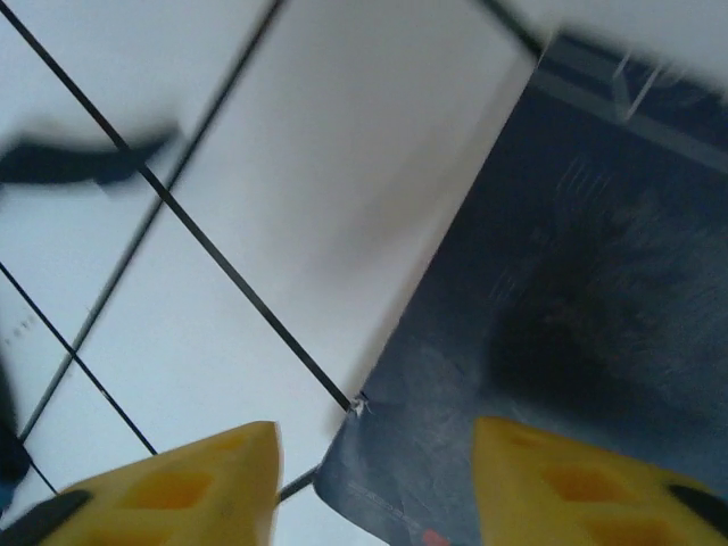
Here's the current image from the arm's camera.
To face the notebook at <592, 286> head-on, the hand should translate 0.044 m right and 0.030 m up.
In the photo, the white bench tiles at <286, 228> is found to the left of the gripper.
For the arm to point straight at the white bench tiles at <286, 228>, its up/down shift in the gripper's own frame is 0.028 m up.
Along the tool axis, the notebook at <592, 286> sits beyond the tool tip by 0.013 m.
